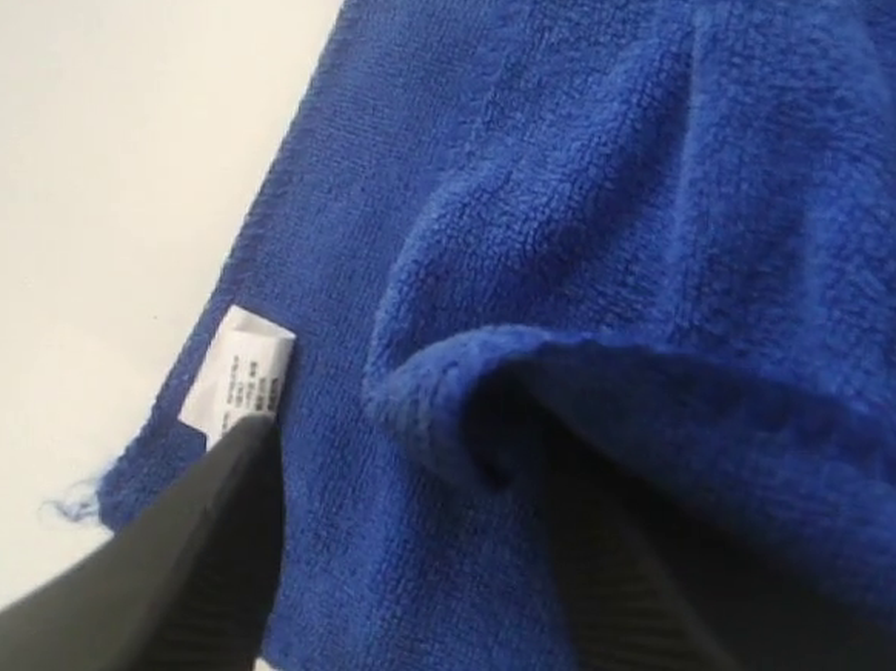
How far must the end effector move forward until its tips are level with the white tag at (x=254, y=377)?
Answer: 1.1 inches
Does reaching the towel at (x=602, y=163) mean moving the hand left or right?
Answer: right
sideways + vertical offset from gripper axis to the white tag at (x=254, y=377)
Answer: left: 1.2 inches and up: 0.0 inches
How much reach is still needed along the approach axis to get level with the towel at (x=602, y=163)?
Answer: 0.6 inches
Going by the picture from the wrist, should the gripper shift up or shift down to point at the towel at (x=602, y=163)?
Answer: up
